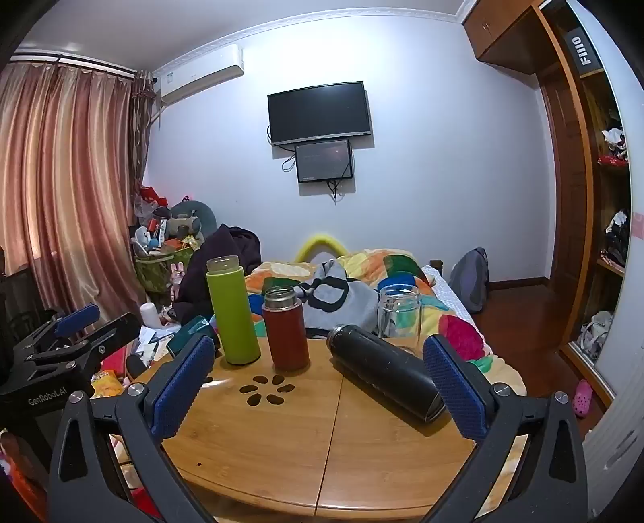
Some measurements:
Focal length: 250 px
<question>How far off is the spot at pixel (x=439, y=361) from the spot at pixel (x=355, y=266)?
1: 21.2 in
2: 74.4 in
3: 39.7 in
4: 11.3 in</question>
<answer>3</answer>
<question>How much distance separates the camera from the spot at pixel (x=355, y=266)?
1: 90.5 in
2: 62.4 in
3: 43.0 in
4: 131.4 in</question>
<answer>3</answer>
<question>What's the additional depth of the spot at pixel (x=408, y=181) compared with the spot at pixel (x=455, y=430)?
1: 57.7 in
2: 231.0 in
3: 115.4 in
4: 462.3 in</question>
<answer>1</answer>
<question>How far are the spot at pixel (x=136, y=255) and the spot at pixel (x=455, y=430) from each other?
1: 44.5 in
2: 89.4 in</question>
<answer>2</answer>
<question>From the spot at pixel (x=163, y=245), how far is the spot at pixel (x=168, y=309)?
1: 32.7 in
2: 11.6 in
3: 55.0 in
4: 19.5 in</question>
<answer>1</answer>
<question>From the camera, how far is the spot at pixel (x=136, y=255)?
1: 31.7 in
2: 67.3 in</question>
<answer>2</answer>
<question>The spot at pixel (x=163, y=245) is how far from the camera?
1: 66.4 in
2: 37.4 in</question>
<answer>1</answer>
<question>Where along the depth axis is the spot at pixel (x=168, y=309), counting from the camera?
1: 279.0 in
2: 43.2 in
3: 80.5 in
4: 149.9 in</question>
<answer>2</answer>
